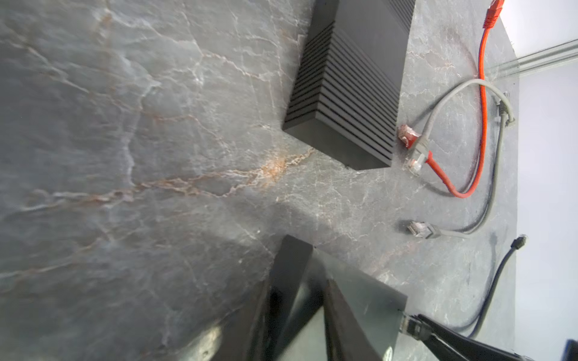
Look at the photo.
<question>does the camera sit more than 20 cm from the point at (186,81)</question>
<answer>No.</answer>
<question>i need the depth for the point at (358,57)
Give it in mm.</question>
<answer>111 mm.</answer>
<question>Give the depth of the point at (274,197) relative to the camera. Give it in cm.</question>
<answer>11.1 cm.</answer>
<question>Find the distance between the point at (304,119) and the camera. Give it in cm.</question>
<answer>9.9 cm.</answer>
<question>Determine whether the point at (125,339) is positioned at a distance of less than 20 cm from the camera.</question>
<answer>Yes.</answer>
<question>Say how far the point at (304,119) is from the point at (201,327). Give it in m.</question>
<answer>0.101 m.</answer>
